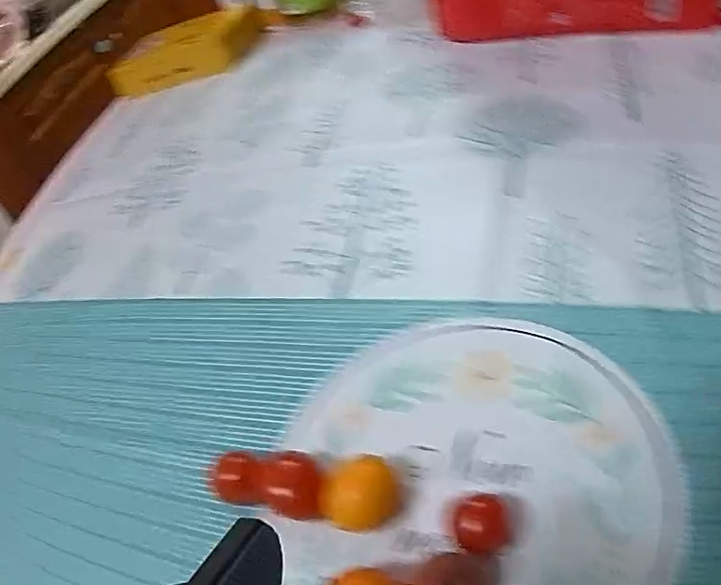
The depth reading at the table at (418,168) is 41 cm.
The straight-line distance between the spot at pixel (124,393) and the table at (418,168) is 25 cm.
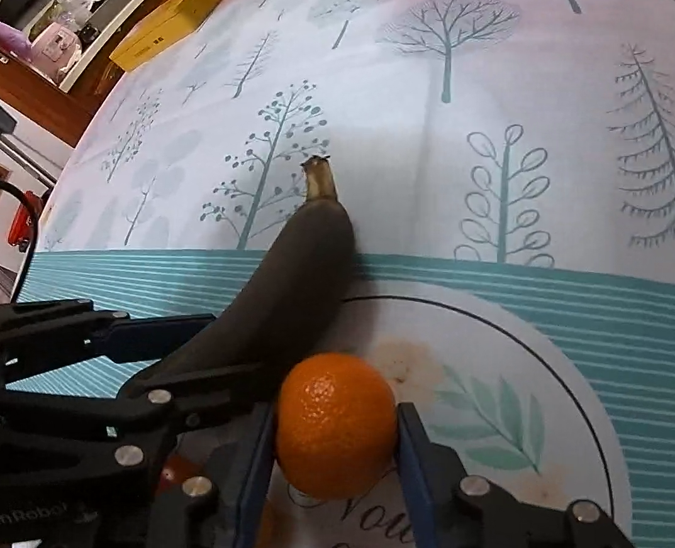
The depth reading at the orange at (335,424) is 9 cm.
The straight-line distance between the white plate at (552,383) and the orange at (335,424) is 7 cm.
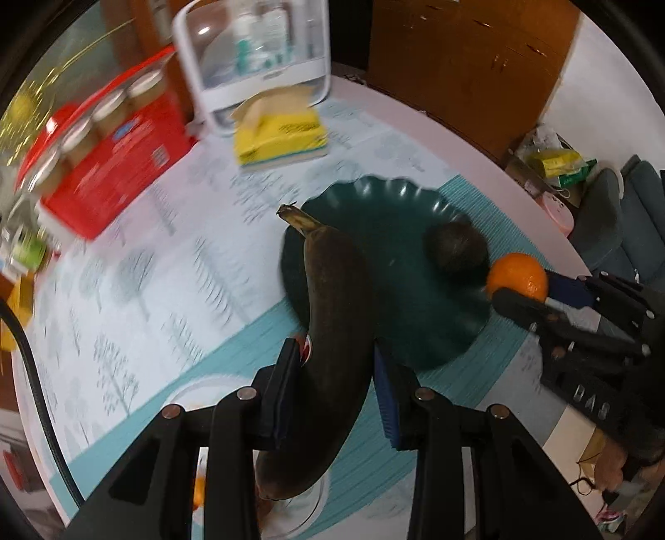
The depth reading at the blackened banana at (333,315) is 11 cm.
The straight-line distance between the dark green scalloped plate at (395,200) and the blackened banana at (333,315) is 24 cm.
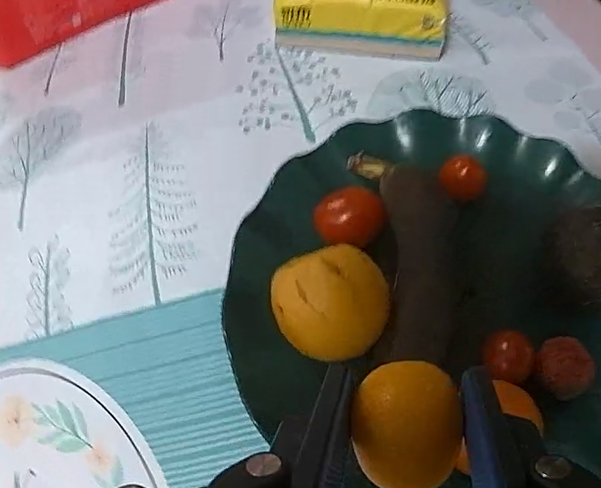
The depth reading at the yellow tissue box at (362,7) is 30 cm.
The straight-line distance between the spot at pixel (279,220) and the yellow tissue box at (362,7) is 18 cm.
